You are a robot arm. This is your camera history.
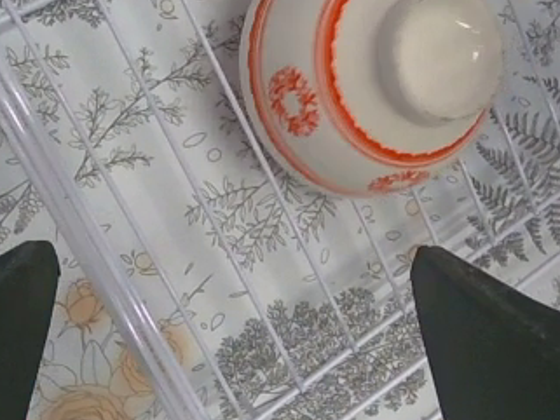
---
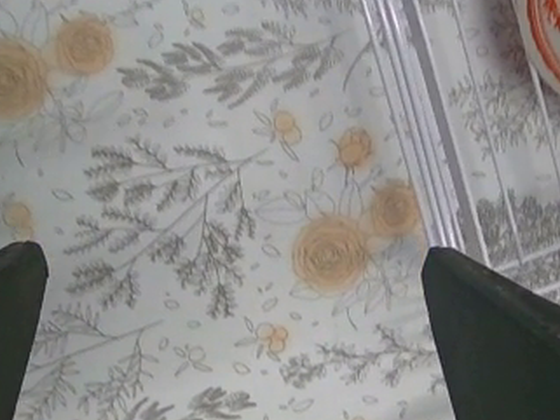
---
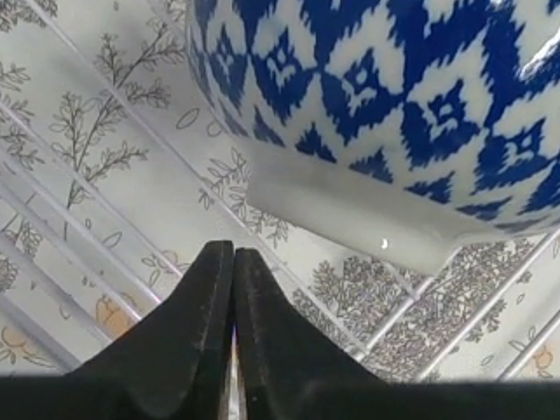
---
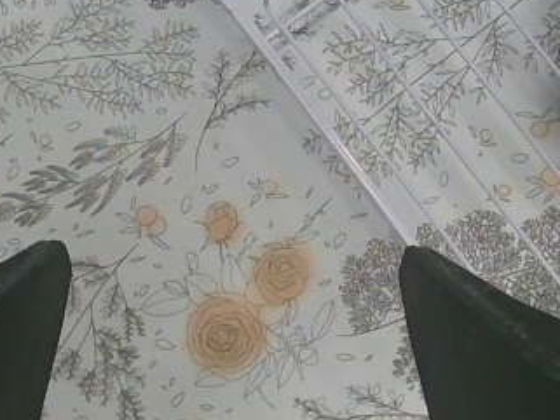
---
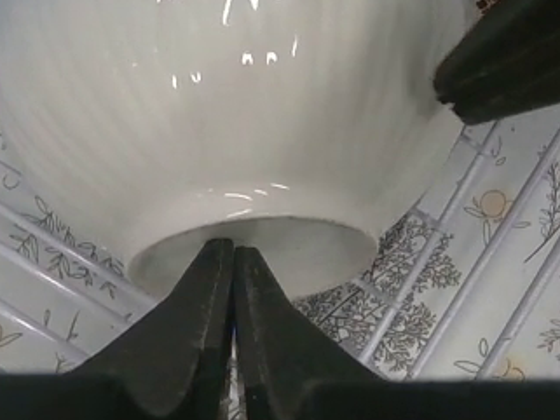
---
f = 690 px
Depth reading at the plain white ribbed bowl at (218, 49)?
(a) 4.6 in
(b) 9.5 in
a
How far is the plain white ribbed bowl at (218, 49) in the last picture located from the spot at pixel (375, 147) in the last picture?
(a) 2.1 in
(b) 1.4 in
b
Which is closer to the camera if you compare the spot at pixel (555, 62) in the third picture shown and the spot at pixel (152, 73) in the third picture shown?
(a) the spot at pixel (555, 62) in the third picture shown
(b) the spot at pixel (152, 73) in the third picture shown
a
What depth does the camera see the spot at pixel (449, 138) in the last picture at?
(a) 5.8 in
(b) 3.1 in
a
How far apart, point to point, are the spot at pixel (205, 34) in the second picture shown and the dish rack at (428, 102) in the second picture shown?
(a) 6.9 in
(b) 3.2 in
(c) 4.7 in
c
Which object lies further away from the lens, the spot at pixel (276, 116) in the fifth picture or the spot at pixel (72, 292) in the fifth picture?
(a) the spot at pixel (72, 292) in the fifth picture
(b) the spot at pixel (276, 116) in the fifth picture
a
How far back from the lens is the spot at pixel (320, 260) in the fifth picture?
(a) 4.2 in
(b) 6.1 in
b
